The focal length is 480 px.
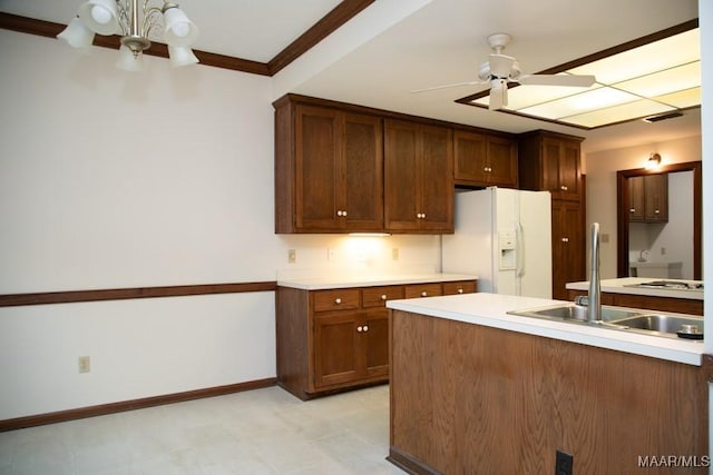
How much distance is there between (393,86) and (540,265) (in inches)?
92.8

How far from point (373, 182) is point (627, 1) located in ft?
7.25

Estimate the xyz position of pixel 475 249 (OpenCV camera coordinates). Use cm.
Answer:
(111, 11, 447)

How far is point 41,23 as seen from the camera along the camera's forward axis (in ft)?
9.84

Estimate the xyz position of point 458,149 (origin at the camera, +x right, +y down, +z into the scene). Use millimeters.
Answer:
(986, -851, 4609)

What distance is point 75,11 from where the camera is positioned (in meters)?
2.90

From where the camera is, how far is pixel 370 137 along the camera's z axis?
402 cm

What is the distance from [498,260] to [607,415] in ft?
9.18

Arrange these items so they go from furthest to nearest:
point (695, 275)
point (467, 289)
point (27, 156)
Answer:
point (695, 275), point (467, 289), point (27, 156)

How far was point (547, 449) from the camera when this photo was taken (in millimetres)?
1743

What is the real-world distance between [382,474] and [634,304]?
7.01 feet

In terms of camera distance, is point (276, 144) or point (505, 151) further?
point (505, 151)

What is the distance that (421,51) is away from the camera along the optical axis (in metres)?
2.86

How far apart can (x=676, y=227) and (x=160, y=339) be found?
7.19 m

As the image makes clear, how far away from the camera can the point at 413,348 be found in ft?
7.76

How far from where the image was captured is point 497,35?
262cm

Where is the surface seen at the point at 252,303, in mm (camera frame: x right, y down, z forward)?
(-829, 523, 3793)

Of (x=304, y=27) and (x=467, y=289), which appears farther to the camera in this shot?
(x=467, y=289)

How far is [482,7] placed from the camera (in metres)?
2.31

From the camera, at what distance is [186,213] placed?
3.52 meters

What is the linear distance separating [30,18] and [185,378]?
8.46ft

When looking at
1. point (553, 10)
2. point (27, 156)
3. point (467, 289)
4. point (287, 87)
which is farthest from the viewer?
point (467, 289)

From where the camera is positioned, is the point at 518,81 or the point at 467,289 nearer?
the point at 518,81
